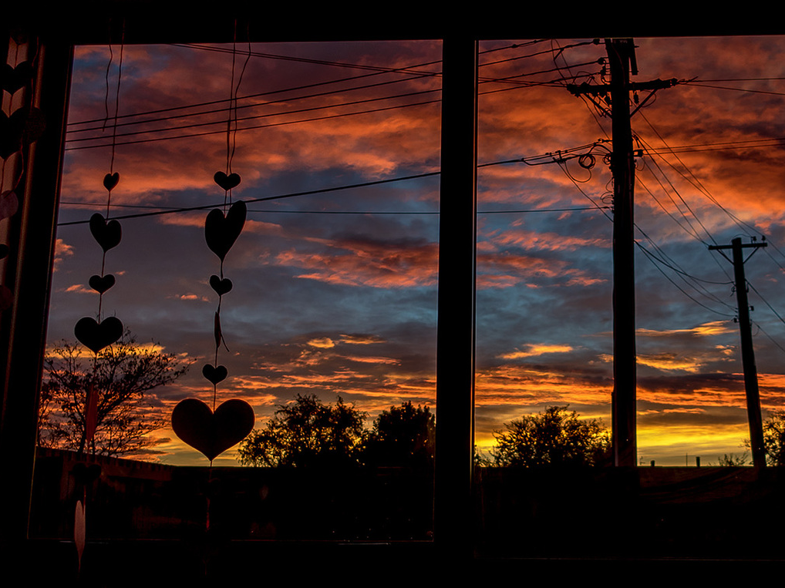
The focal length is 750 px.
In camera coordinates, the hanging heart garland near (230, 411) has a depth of 118.5 cm.
